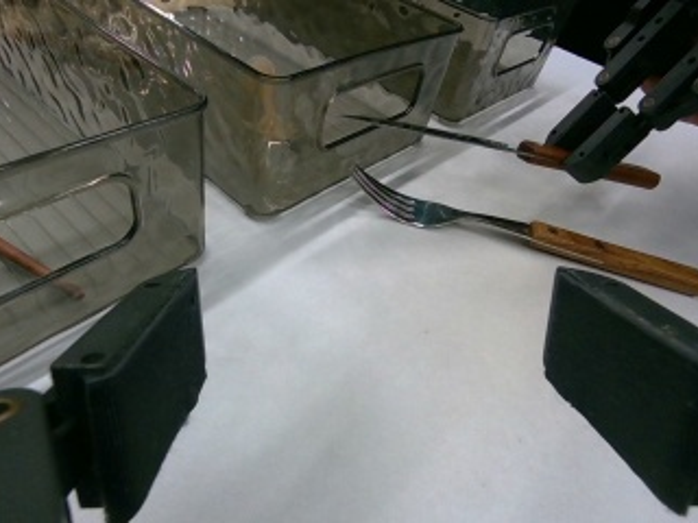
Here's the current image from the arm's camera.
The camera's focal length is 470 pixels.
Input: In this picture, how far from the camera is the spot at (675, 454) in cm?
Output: 7.0
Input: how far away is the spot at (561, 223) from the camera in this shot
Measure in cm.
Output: 28.9
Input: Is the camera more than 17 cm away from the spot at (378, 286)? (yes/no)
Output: Yes.
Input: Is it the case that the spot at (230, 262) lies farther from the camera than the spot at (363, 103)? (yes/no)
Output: No.
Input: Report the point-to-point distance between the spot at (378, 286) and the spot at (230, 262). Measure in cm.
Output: 7.0
